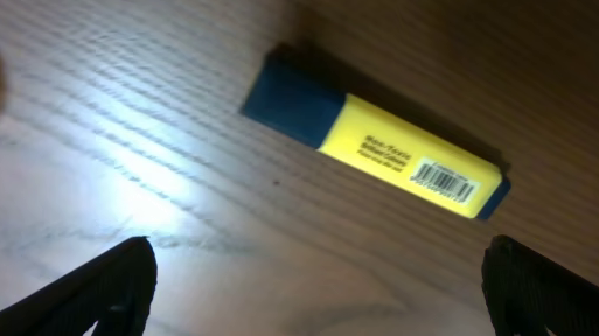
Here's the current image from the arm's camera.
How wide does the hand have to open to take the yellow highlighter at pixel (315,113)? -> 2.4 cm
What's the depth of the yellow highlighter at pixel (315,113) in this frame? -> 13.9 cm
